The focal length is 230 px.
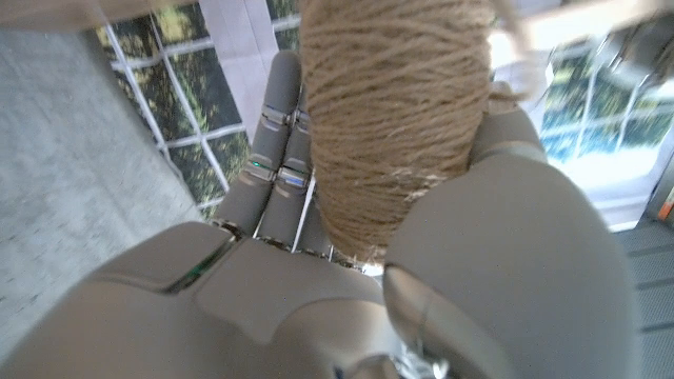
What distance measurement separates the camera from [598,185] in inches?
31.95

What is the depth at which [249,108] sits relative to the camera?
2.161 feet

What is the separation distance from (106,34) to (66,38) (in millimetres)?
79

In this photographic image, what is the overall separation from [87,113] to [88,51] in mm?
139

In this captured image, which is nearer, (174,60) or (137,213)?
(174,60)

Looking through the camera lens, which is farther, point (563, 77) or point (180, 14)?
point (563, 77)

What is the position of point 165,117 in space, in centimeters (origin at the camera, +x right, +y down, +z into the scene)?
(-48.6, -20.6, 64.9)

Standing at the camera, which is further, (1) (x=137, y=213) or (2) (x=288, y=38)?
(1) (x=137, y=213)

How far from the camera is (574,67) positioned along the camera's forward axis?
0.648m

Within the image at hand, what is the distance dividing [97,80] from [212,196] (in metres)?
0.375

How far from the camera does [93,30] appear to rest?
1.814ft

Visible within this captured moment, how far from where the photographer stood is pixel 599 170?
0.783 meters

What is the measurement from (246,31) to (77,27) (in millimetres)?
360

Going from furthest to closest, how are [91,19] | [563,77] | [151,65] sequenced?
[563,77]
[151,65]
[91,19]

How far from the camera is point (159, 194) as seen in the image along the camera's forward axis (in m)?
0.737

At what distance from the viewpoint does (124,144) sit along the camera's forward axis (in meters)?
0.650

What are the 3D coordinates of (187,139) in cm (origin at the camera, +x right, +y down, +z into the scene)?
(-44.3, -15.5, 67.7)

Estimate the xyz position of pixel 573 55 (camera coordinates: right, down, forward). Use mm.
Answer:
(630, -357, 635)

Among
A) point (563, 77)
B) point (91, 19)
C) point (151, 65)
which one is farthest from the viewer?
point (563, 77)

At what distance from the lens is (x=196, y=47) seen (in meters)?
0.583

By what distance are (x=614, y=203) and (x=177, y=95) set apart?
1.470 m

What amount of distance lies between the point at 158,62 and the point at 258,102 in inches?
9.82

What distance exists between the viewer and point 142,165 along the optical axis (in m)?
0.694
